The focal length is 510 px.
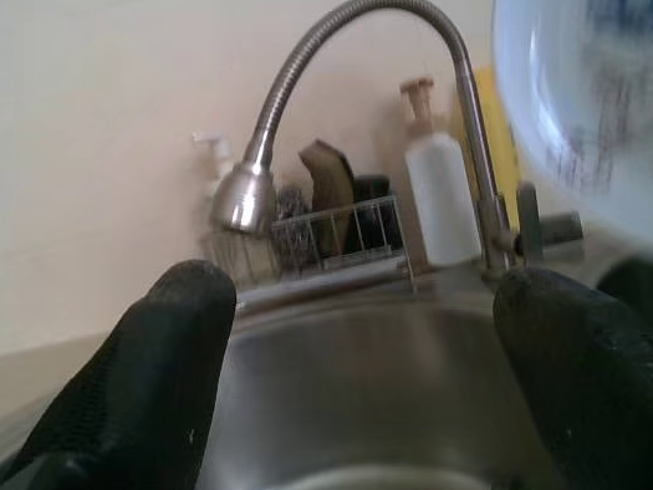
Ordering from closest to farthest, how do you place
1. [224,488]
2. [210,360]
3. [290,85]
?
[210,360]
[290,85]
[224,488]

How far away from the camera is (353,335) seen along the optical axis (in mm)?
476

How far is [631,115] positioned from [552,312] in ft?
0.677

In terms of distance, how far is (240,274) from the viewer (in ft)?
1.843

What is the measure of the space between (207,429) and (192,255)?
546 millimetres

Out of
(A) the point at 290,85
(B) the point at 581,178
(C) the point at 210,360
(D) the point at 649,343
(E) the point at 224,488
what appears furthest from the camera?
(E) the point at 224,488

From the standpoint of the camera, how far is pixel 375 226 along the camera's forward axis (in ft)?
1.705

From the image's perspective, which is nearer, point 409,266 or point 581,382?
point 581,382

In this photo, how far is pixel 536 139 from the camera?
0.254 metres

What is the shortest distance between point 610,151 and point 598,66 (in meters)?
0.043

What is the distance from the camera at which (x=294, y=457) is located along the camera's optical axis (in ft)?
1.583

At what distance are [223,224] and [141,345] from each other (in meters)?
0.246

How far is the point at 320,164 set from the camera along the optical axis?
0.510 metres

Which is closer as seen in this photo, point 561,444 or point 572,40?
point 561,444

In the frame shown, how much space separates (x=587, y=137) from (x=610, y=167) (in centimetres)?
1.9

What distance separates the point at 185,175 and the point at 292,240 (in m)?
0.165

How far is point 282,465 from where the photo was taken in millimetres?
482

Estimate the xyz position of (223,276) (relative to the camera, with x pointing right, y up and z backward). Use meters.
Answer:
(-0.020, -0.006, -0.099)

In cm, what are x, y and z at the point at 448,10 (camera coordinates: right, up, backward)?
(13.2, 25.3, -53.7)

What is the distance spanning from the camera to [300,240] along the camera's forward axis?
1.732 feet

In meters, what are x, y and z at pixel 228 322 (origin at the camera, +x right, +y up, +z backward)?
(-0.019, -0.015, -0.100)

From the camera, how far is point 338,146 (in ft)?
1.889

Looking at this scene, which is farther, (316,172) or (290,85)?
(316,172)
